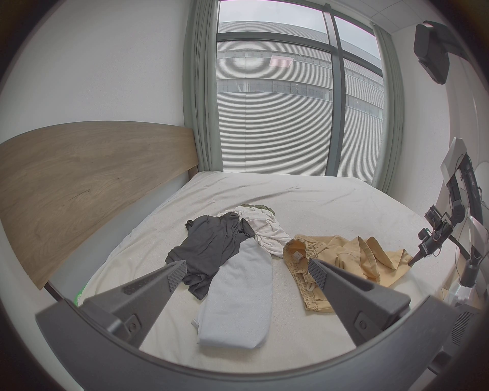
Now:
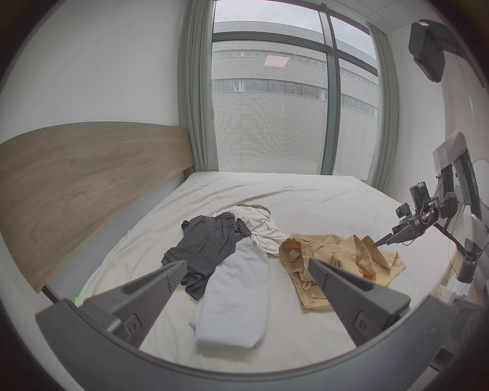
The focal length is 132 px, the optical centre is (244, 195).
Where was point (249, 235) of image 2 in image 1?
[253, 236]
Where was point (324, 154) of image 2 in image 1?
[328, 154]
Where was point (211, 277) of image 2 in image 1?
[214, 277]
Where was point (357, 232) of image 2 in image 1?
[361, 234]
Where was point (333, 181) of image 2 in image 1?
[338, 183]
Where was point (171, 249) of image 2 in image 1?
[175, 248]
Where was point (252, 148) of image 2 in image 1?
[257, 149]
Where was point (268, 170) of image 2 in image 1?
[272, 170]
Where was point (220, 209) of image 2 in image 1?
[225, 209]
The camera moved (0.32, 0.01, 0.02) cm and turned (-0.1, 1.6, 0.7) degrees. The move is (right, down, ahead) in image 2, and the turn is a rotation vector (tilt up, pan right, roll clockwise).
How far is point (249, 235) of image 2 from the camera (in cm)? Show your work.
Same point in image 1: (253, 236)
Lens distortion: small
Without the rotation = (253, 236) rotated by (0.1, -1.6, -0.7) degrees = (250, 236)
Parallax in x = 250 - 249 = 1 px, too small to triangulate
Depth by eye ≈ 46.6 cm
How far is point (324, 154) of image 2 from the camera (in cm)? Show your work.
Same point in image 1: (328, 154)
Lens distortion: too large to triangulate
Depth by eye ≈ 150.0 cm
